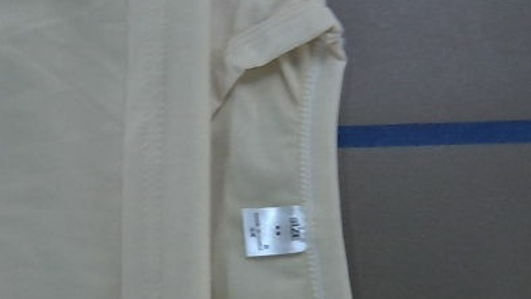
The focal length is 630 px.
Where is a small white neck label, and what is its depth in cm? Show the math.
Position in the image: (274, 230)
Edge pixels: (244, 233), (305, 228)
Apparent size = √((305 - 244)² + (233 - 228)²) = 61 px
True size ≈ 2.6 cm
Distance = focal length · true size / apparent size = 630 · 2.6 / 61 = 26.9 cm
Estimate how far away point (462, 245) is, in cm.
26.0
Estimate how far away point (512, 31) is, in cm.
27.3
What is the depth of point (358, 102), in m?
0.273
